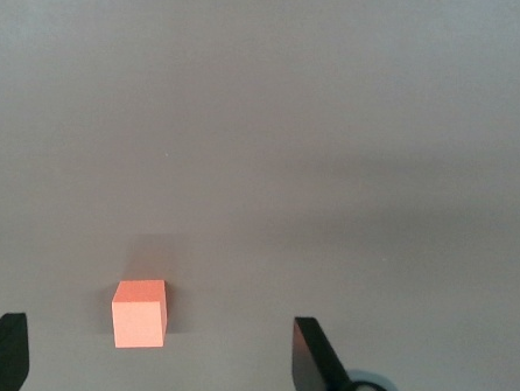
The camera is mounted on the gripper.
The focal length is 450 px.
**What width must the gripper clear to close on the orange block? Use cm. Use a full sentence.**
For the orange block, the width is 7 cm.

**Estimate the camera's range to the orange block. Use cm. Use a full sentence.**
Along the camera's viewing axis, the orange block is 55 cm out.

